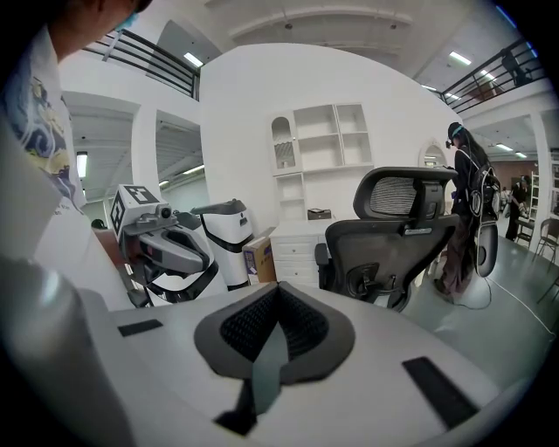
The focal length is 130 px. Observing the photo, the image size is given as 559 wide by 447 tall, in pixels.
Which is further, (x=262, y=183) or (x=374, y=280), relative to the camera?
(x=262, y=183)

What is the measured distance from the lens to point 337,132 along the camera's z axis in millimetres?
1048

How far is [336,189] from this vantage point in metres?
1.31

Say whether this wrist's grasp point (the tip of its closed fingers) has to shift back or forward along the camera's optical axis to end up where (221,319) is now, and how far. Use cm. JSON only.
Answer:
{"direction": "back", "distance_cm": 5.2}

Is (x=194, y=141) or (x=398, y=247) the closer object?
(x=398, y=247)

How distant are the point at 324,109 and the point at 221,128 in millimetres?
1339

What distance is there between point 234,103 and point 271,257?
6.554 ft

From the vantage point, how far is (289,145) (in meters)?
1.17

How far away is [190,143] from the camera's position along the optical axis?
2.47 m

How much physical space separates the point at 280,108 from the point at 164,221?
5.556ft

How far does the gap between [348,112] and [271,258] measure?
168.7 cm

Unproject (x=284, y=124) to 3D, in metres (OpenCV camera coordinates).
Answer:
(0.036, -0.960, 1.149)

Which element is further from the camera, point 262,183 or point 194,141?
point 194,141

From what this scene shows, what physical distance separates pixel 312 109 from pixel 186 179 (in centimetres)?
524.2

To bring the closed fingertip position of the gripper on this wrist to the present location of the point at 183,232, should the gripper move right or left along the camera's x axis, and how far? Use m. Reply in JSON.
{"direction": "left", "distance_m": 0.158}

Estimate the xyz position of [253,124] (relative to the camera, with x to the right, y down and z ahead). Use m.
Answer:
(-0.328, -1.167, 1.380)

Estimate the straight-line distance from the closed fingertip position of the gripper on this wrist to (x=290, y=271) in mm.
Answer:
1059

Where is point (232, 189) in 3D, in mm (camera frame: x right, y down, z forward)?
(-634, -414, 1662)

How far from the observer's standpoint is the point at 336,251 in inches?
17.38

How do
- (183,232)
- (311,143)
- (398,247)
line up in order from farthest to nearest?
(311,143) > (398,247) > (183,232)

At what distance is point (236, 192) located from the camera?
5.442 feet

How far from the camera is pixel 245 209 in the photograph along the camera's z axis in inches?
57.63

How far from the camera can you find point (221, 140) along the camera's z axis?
1.55m

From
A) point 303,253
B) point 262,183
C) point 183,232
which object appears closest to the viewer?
point 183,232

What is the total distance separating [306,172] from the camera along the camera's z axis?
124.6 centimetres

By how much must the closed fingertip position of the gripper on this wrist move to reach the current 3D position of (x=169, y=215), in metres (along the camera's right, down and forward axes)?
(-0.190, -0.062, 0.085)

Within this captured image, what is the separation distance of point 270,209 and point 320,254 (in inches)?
36.01
